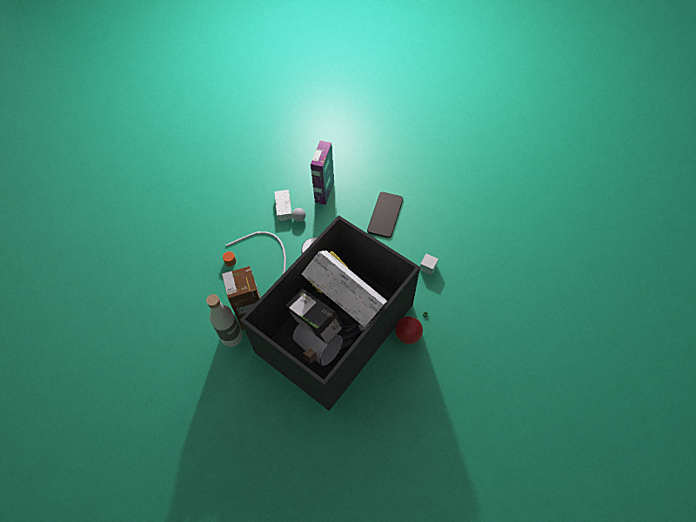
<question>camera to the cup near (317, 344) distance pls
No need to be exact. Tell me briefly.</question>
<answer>The scene depth at the cup near (317, 344) is 1.4 m.</answer>
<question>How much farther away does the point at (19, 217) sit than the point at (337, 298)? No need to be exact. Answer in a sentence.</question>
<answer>The distance from the camera to the point at (19, 217) exceeds that to the point at (337, 298) by 0.4 m.</answer>
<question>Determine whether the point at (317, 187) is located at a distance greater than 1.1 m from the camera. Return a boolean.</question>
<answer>true</answer>
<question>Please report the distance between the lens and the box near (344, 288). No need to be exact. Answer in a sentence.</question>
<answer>From the viewpoint of this photo, the box near (344, 288) is 1.3 m away.</answer>
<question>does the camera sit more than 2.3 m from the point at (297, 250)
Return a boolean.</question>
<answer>false</answer>
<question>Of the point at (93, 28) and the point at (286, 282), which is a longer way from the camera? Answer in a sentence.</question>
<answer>Comparing how far the point at (93, 28) and the point at (286, 282) are from the camera, the farther is the point at (93, 28).</answer>
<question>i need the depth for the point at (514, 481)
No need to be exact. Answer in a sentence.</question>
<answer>Looking through the camera, the point at (514, 481) is about 1.3 m away.</answer>
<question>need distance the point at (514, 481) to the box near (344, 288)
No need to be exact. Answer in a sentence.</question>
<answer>Between the point at (514, 481) and the box near (344, 288), the distance is 0.6 m.</answer>
